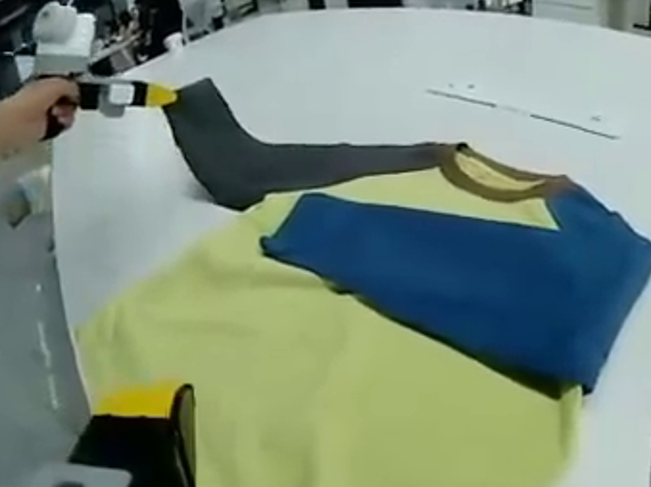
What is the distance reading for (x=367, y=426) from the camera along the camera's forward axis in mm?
223

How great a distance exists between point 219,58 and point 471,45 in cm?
76.1

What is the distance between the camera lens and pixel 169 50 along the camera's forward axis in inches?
61.19

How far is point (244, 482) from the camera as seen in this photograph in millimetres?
214

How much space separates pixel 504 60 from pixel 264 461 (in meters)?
0.691

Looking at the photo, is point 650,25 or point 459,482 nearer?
point 459,482

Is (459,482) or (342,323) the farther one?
(342,323)

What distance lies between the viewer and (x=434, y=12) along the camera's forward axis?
99.5 centimetres

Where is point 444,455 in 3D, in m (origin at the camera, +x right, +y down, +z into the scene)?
(0.059, 0.120, 0.197)

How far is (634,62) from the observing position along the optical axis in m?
0.509

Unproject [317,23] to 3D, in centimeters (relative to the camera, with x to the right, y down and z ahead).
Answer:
(-5.3, -70.2, 117.6)

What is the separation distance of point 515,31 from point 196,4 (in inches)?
223.46

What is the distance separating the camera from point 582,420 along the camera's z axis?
0.599 feet

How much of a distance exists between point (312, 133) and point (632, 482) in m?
0.520

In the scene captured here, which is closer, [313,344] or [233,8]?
[313,344]

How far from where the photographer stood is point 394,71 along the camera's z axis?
2.169 feet

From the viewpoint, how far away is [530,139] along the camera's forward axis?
407 millimetres
